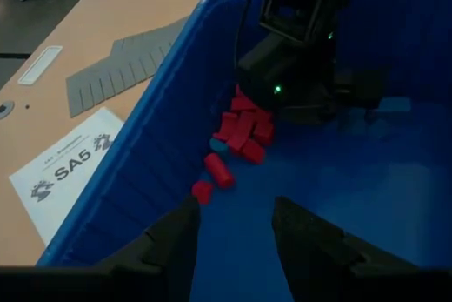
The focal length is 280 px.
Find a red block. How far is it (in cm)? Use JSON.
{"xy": [216, 166], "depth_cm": 48.7}
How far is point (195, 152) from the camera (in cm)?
47.8
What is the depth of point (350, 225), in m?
0.400
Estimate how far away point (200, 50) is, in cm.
43.8
